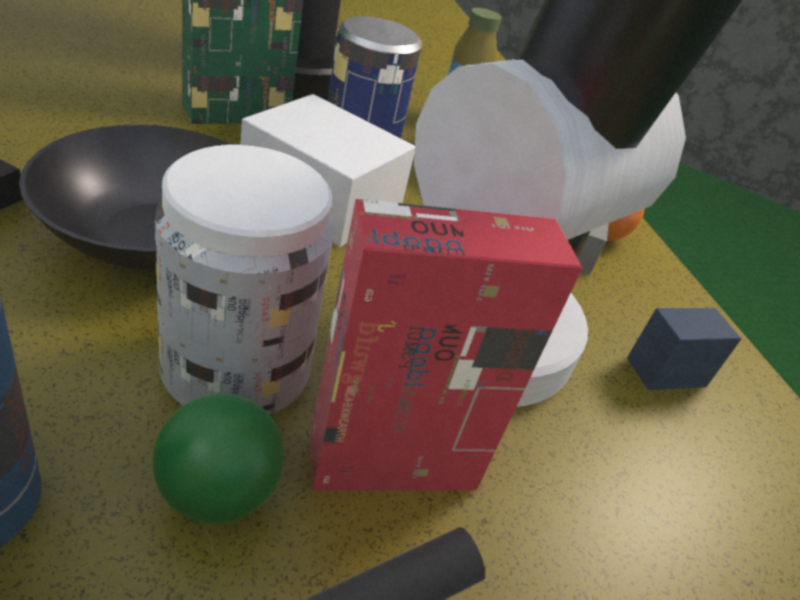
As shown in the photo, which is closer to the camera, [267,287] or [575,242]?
[267,287]

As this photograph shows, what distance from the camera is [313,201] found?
0.321 metres

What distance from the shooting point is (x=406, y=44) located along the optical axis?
57.0 centimetres

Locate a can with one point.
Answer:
(375, 71)

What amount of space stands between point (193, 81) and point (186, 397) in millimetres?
340

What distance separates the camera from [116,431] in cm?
35.3

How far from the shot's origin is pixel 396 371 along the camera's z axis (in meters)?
0.298

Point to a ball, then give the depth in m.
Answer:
(218, 458), 0.290 m

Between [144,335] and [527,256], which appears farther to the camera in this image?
[144,335]

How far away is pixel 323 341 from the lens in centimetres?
43.6

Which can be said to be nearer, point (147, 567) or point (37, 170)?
point (147, 567)

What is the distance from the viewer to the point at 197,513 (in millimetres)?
297

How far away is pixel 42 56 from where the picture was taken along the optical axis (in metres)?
0.657

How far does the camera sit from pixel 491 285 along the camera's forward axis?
0.893ft

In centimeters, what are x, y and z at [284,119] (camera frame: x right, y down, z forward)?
(-9.0, -14.1, 52.7)

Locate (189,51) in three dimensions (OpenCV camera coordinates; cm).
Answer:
(-18.2, -21.4, 58.1)

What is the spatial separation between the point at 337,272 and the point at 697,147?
2.833 metres

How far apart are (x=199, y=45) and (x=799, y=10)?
2689 millimetres

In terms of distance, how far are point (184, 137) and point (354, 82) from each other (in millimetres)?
154
